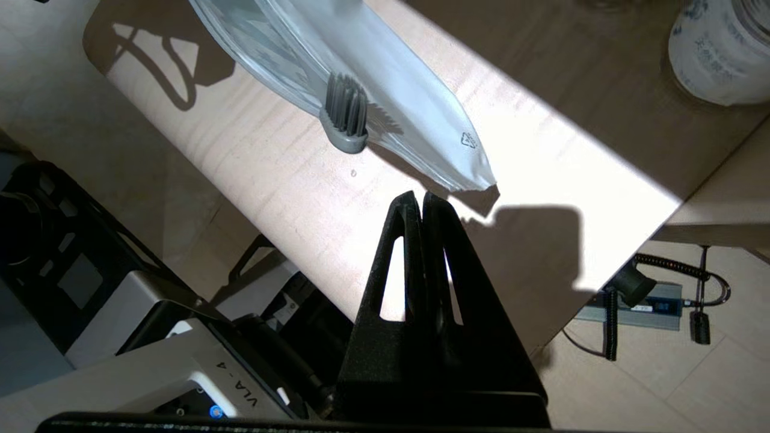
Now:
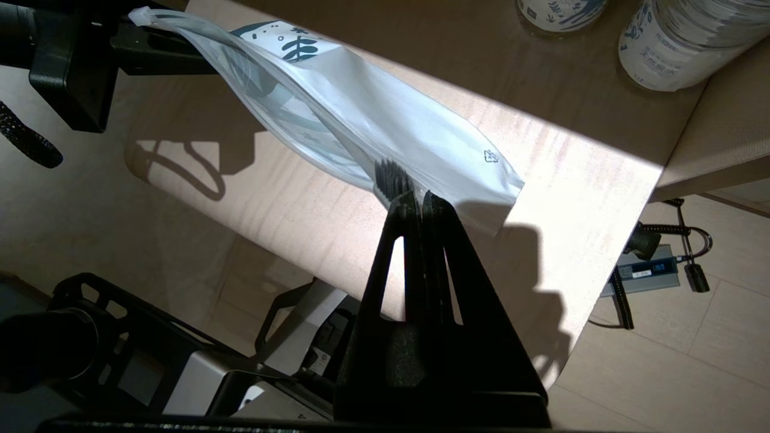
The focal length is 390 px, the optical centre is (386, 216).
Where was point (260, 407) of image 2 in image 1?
[178, 343]
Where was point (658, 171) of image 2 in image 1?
[674, 204]
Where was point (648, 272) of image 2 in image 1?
[649, 308]
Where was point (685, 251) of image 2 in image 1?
[697, 296]
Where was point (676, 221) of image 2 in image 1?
[697, 263]
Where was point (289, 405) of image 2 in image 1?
[214, 349]
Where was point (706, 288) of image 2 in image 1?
[706, 341]
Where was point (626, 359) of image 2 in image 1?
[598, 388]
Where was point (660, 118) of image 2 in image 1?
[698, 138]
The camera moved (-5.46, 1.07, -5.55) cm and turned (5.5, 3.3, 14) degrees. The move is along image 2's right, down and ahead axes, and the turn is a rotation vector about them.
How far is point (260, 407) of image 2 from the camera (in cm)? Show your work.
Match in image 1: (178, 343)
Lens distortion: small
Without the rotation = (178, 343) rotated by (-5.5, -3.3, -14) degrees = (183, 444)
Parallax in x = 183 − 260 = -77 px
Pixels from centre = 183 − 386 = -203 px
Depth = (focal length × move right − pixels from centre × move ahead) / parallax = (390 × (-5.46) − (-203) × (-5.55)) / (-77) = (-2129.4 − 1126.65) / (-77) = -3256.05 / (-77) = 42.3 cm
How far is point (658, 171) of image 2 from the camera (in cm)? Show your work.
Match in image 1: (674, 204)
Lens distortion: small
Without the rotation = (674, 204) rotated by (-5.5, -3.3, -14) degrees = (633, 177)
Parallax in x = 633 − 658 = -25 px
Pixels from centre = 633 − 386 = 247 px
Depth = (focal length × move right − pixels from centre × move ahead) / parallax = (390 × (-5.46) − 247 × (-5.55)) / (-25) = (-2129.4 − (-1370.85)) / (-25) = -758.55 / (-25) = 30.3 cm
